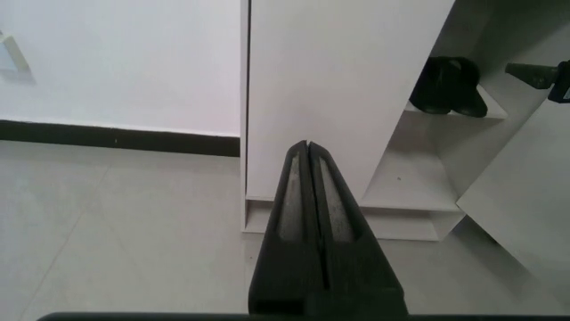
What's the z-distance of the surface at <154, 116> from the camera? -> 26.1 in.
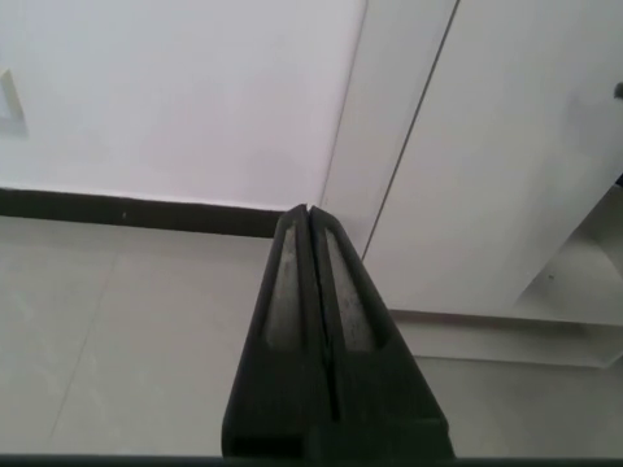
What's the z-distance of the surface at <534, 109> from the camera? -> 14.9 in.
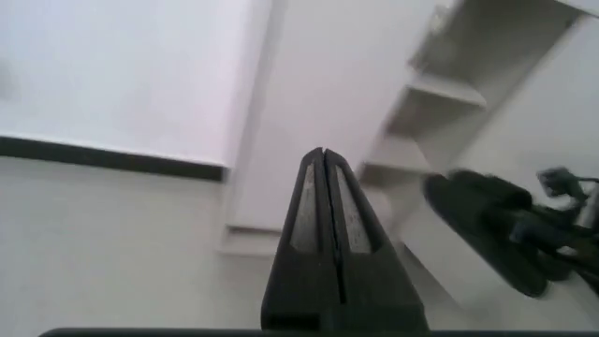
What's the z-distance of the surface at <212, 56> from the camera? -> 27.2 in.
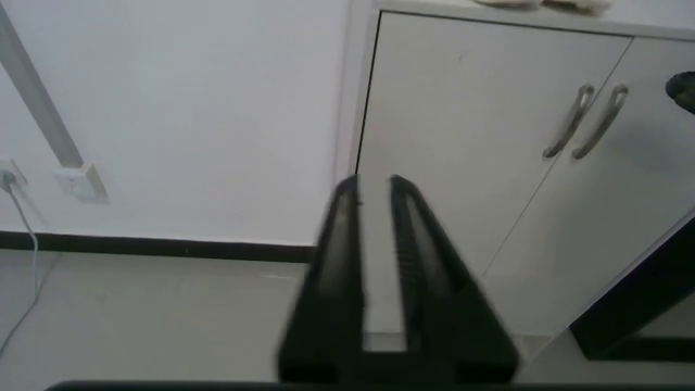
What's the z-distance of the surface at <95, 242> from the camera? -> 31.0 in.
